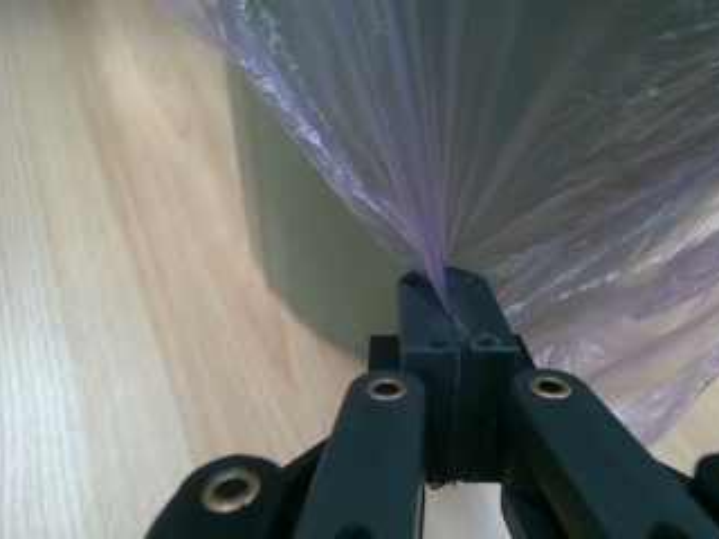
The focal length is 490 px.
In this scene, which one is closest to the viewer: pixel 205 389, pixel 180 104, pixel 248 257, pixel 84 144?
pixel 205 389

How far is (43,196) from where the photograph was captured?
0.714ft

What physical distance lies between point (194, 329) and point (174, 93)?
155 millimetres

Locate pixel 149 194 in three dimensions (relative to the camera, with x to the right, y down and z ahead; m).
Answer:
(-0.095, -0.034, 0.229)

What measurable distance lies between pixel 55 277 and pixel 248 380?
0.086 m

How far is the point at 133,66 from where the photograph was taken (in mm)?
288

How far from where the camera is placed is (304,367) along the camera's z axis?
0.187m

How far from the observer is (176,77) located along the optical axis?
288 millimetres

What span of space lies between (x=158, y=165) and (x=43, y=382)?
11.4 centimetres

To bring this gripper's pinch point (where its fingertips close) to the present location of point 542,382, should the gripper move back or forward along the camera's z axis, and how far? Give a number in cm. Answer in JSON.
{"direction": "back", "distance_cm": 4.1}

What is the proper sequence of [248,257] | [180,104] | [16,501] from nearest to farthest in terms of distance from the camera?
[16,501] < [248,257] < [180,104]

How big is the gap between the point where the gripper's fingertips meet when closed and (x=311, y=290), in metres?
0.082

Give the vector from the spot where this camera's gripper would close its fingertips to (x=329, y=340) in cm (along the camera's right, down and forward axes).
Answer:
(-2.9, 2.0, 8.4)

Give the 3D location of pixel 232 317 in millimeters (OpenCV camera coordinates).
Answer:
(-49, 19, 195)

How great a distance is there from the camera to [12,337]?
6.95 inches

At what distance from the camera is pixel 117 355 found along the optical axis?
0.586 ft

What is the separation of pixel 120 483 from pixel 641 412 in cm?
18.8

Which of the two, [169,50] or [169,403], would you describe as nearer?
[169,403]

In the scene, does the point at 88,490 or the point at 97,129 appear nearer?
the point at 88,490

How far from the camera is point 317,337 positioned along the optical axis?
0.196 meters

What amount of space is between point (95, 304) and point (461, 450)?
6.30 inches

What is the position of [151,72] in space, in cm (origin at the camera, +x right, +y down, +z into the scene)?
(-11.8, -11.2, 28.7)

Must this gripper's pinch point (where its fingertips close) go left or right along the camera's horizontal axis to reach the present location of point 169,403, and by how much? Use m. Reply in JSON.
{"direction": "left", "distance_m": 0.082}

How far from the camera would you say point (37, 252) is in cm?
20.0

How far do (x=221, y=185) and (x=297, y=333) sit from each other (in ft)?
0.294

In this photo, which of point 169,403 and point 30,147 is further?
point 30,147

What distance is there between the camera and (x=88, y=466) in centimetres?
15.5
